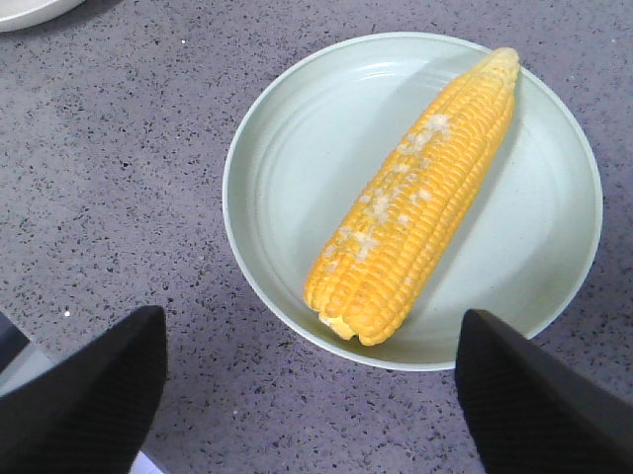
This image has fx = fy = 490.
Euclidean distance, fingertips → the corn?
About 4.0 inches.
